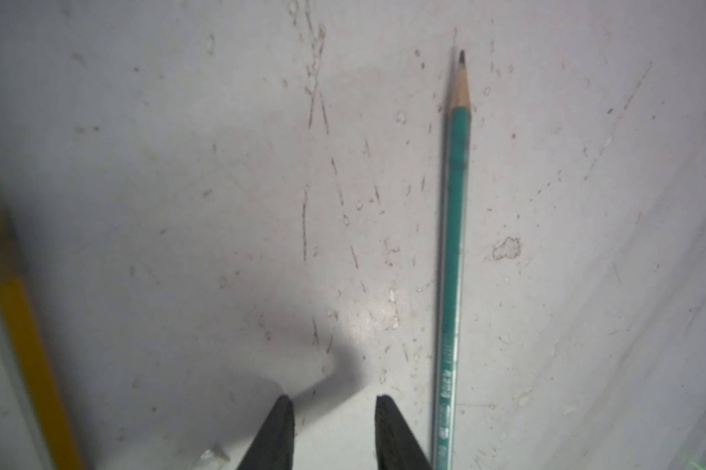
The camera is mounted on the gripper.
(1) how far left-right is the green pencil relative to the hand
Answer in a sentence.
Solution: In the left-right direction, the green pencil is displaced from the claw by 4.1 cm to the right.
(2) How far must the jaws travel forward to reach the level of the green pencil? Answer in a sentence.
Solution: The along-axis distance from the fingertips to the green pencil works out to 4.4 cm.
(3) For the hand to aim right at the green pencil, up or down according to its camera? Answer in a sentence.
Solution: To point right at the green pencil, the image-frame shift for the gripper is up.
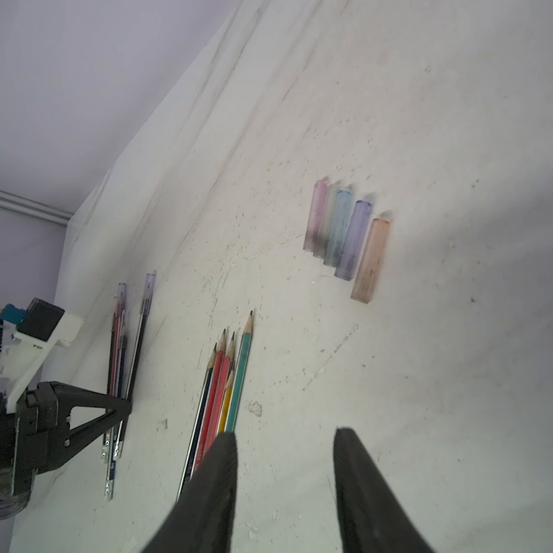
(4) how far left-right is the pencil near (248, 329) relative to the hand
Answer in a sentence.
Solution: In the left-right direction, the pencil near (248, 329) is displaced from the claw by 2.7 cm to the left.
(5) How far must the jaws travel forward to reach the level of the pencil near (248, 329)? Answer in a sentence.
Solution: The along-axis distance from the fingertips to the pencil near (248, 329) works out to 13.5 cm.
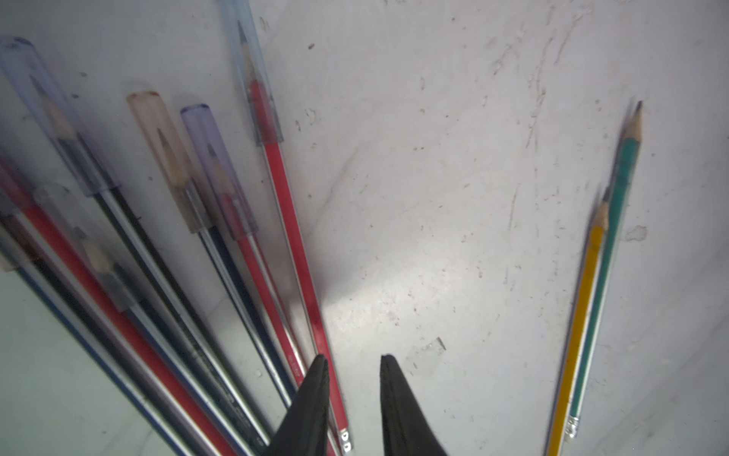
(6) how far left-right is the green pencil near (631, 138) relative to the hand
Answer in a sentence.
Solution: In the left-right direction, the green pencil near (631, 138) is displaced from the claw by 13.4 cm to the right.
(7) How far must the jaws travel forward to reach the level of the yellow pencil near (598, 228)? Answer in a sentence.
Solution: The along-axis distance from the fingertips to the yellow pencil near (598, 228) works out to 5.6 cm.
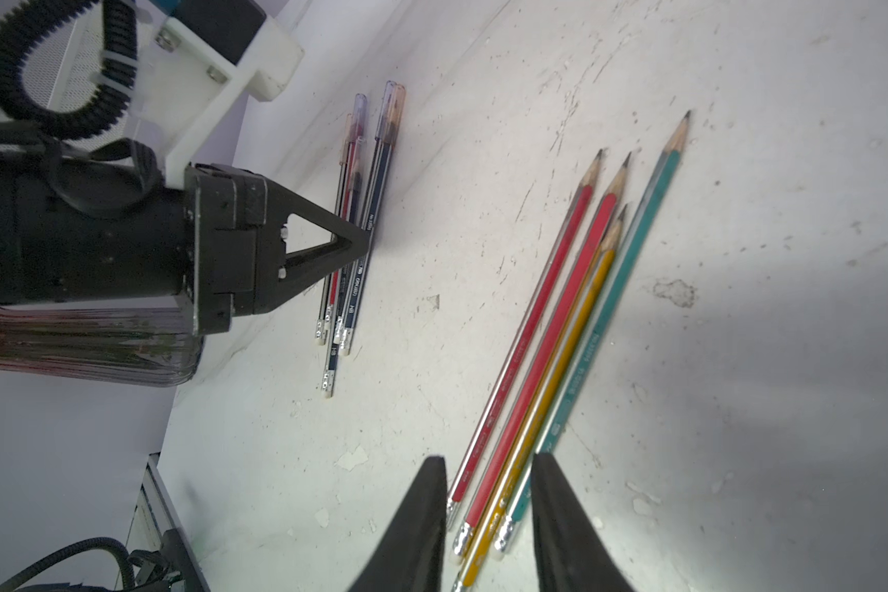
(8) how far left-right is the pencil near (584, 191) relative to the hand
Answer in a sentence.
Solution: In the left-right direction, the pencil near (584, 191) is displaced from the claw by 4.4 cm to the right.
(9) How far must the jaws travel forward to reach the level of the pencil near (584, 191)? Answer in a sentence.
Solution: The along-axis distance from the fingertips to the pencil near (584, 191) works out to 9.3 cm.
